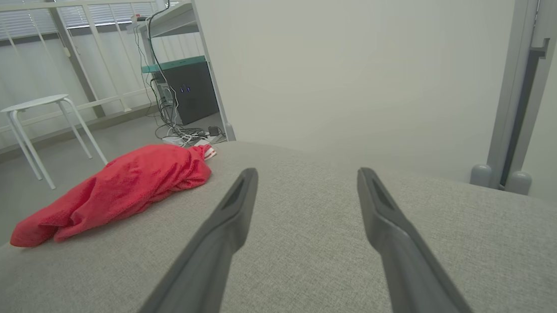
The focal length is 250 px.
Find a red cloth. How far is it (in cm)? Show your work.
Pixel: (159, 170)
Endpoints: (99, 171), (121, 218)
Span in pixels = √((121 − 99)² + (218 − 171)²) = 52 px
Real span ≈ 6.3 cm
Distance = focal length × real span / span in pixels = 250 × 6.3 / 52 = 30.3 cm
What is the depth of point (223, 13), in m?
0.845
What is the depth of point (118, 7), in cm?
206.4
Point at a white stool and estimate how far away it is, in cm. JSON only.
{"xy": [47, 99], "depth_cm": 120.5}
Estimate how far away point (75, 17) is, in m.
1.885
